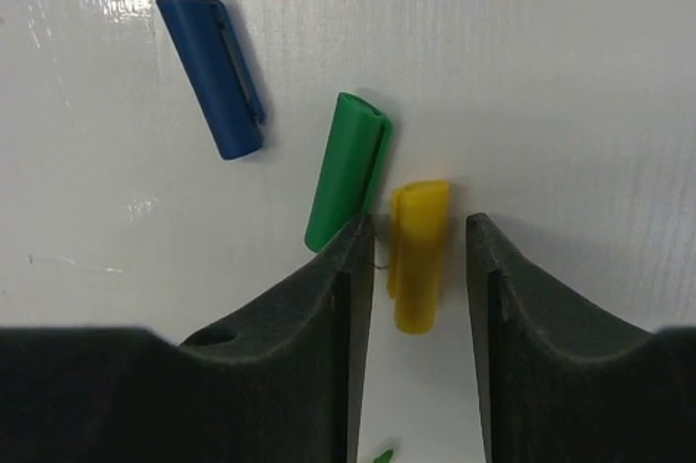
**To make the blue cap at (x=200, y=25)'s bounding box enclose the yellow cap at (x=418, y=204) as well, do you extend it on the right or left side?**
Right.

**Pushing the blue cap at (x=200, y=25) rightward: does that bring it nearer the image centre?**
Yes.

